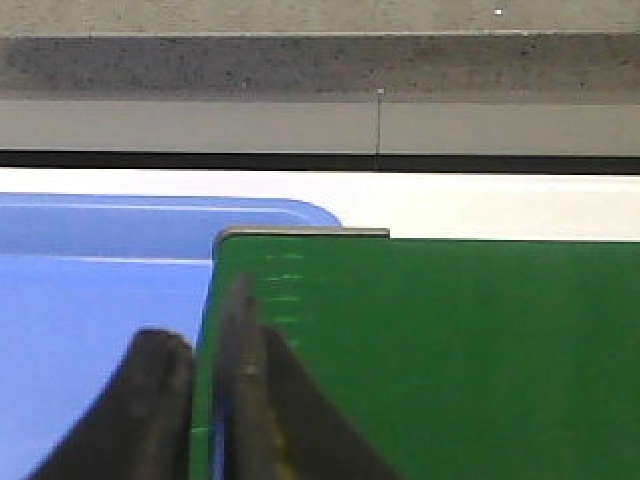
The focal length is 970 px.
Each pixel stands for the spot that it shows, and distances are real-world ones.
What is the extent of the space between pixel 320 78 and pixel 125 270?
0.17 m

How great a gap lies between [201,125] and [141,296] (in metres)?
0.15

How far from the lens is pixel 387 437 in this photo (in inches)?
13.49

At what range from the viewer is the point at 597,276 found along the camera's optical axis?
42.0 cm

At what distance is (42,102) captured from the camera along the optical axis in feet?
2.02

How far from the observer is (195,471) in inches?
12.50

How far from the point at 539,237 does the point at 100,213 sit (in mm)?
248

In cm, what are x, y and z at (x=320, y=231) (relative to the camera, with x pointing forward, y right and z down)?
(44.7, 0.0, -0.4)

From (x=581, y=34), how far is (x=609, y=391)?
0.905 ft

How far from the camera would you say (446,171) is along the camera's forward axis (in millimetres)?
641

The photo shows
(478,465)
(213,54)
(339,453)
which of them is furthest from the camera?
(213,54)

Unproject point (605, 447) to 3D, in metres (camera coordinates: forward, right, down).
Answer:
(0.341, 0.093, 0.067)

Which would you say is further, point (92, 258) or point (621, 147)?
point (621, 147)

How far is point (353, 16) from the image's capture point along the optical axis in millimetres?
601

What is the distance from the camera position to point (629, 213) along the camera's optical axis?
59.0 centimetres

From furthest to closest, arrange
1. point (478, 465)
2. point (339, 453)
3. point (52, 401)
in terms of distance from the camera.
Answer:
point (52, 401)
point (478, 465)
point (339, 453)

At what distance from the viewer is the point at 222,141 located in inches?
24.88

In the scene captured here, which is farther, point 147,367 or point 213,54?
point 213,54

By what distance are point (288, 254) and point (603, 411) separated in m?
0.14

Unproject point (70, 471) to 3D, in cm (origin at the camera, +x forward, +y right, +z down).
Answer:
(7.7, -2.0, 1.8)

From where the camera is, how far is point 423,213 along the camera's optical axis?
0.59 meters

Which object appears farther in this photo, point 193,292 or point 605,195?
point 605,195

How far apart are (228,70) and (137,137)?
3.26 inches
